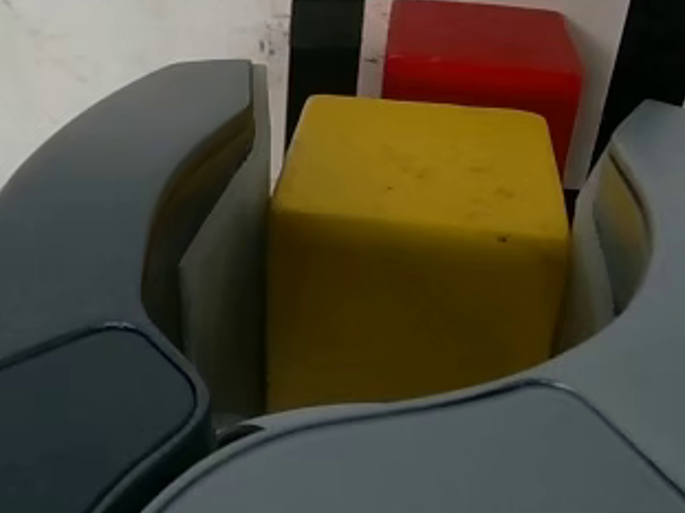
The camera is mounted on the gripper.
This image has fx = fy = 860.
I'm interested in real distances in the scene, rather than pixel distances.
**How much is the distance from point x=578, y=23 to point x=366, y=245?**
As the crow flies, point x=578, y=23 to point x=366, y=245 is 4.6 inches.

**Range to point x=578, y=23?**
The camera is separated from point x=578, y=23 by 8.1 inches.

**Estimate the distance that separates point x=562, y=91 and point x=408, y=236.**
From point x=562, y=91 to point x=408, y=236 it is 2.9 inches.

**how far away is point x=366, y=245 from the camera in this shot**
The image puts point x=366, y=245 at a depth of 4.5 inches.

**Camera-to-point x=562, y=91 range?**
The camera sees point x=562, y=91 at a depth of 6.8 inches.

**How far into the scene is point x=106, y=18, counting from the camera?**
Point x=106, y=18 lies at roughly 8.4 inches from the camera.

